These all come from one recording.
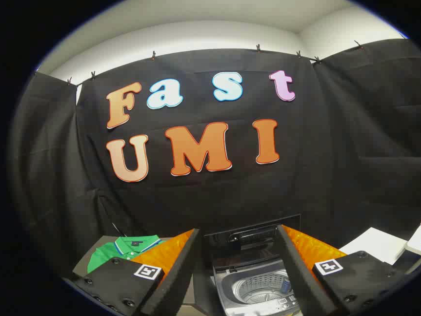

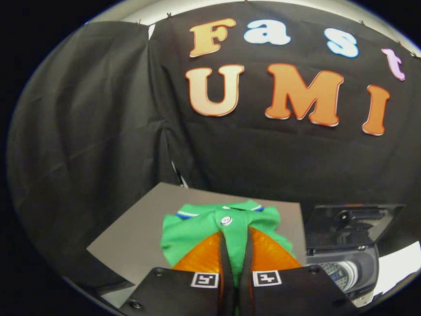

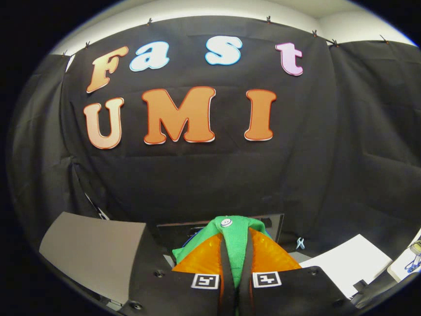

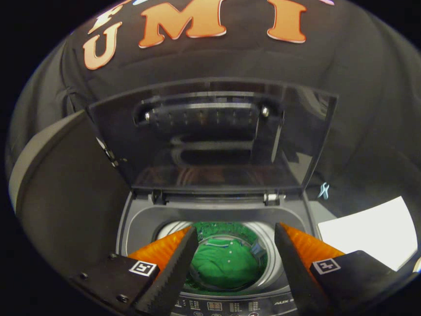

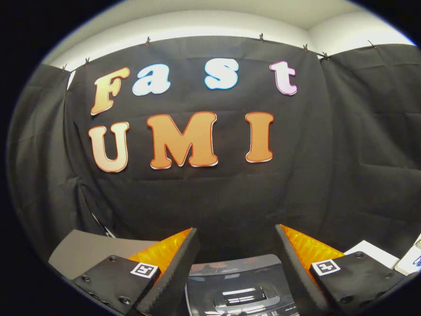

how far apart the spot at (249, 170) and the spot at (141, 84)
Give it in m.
0.93 m
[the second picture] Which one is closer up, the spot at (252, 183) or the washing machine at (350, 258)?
the washing machine at (350, 258)
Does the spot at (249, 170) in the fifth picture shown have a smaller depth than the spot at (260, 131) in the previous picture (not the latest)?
no
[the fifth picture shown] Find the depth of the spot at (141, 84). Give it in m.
0.85 m
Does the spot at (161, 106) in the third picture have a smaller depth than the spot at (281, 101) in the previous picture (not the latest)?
no
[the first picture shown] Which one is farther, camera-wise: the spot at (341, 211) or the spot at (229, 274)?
the spot at (341, 211)
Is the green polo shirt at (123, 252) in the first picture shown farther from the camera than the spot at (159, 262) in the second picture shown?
yes
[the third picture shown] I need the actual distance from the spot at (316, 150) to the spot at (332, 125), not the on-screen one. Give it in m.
0.24 m
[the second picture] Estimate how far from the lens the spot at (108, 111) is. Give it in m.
0.71 m
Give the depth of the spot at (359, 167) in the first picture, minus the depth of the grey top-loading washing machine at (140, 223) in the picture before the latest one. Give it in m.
0.47 m
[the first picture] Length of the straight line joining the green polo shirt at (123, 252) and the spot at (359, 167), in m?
1.44 m
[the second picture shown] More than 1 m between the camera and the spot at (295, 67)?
no
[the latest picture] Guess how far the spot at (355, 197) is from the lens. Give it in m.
0.69 m
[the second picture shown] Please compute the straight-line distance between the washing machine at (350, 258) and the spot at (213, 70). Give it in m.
1.21 m
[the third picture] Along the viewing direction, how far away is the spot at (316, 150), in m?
0.89 m
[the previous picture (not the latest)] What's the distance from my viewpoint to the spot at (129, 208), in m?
0.31 m
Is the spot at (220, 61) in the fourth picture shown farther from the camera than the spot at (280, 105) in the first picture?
no
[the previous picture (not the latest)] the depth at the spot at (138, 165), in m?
0.30 m
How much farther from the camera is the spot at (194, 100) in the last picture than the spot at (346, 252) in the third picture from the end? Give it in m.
0.49 m
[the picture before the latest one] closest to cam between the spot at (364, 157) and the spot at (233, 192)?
the spot at (233, 192)
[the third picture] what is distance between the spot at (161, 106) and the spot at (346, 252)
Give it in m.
1.29 m
